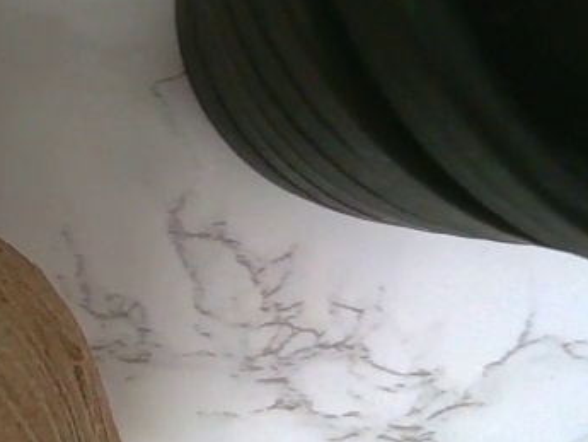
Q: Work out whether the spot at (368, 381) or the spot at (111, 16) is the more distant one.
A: the spot at (368, 381)
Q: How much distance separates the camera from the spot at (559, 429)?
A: 0.179 metres
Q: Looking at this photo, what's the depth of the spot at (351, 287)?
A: 0.160 metres
